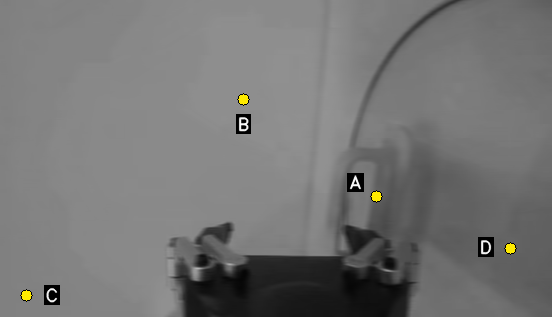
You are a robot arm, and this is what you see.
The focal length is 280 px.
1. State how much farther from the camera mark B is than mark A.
26.0 cm.
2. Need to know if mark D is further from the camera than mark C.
No.
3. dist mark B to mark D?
42.2 cm.
